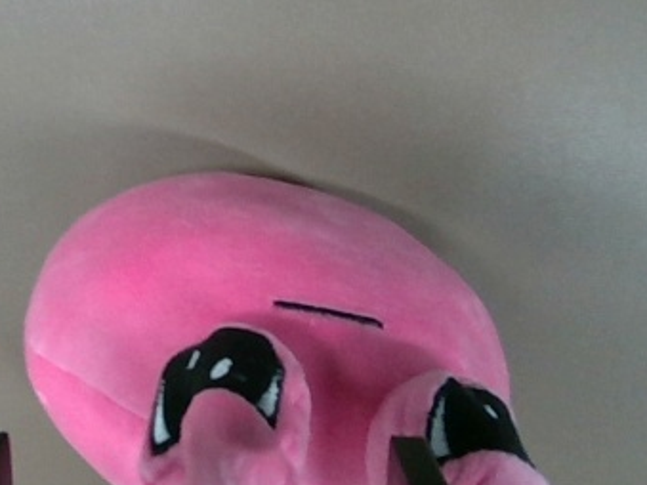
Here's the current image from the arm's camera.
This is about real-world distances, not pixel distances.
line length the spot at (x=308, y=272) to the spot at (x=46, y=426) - 8.1 in
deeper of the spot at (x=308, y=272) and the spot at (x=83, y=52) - The spot at (x=83, y=52)
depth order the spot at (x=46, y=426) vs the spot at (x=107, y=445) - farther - The spot at (x=46, y=426)
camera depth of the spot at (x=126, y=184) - 13.1 in
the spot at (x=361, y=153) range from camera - 13.4 in
